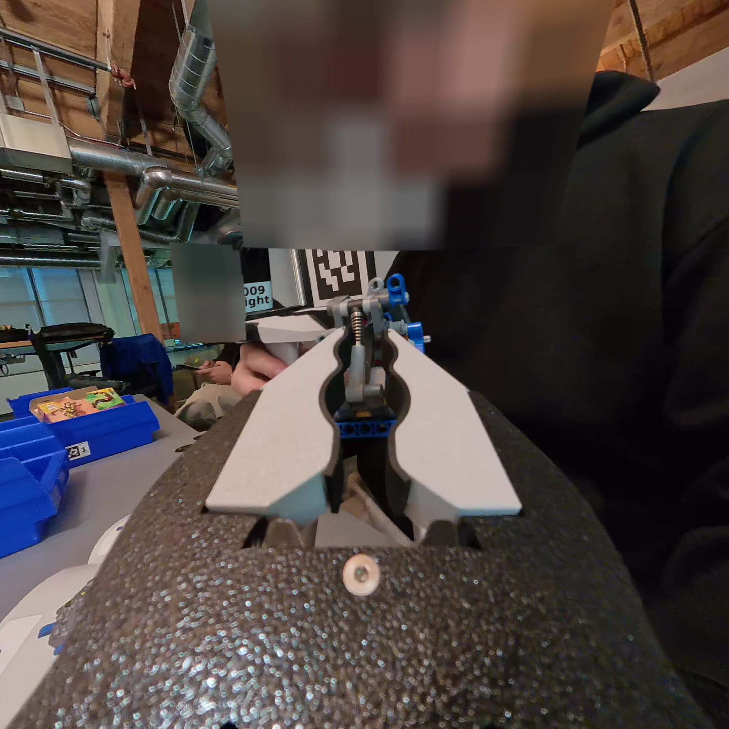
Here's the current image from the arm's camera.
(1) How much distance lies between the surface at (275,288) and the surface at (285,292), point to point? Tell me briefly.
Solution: About 0.9 ft.
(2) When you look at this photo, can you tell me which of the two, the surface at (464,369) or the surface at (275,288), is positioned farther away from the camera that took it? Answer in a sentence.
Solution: The surface at (275,288) is farther.
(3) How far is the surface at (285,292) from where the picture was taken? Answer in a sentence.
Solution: The surface at (285,292) sits about 13.5 ft away.
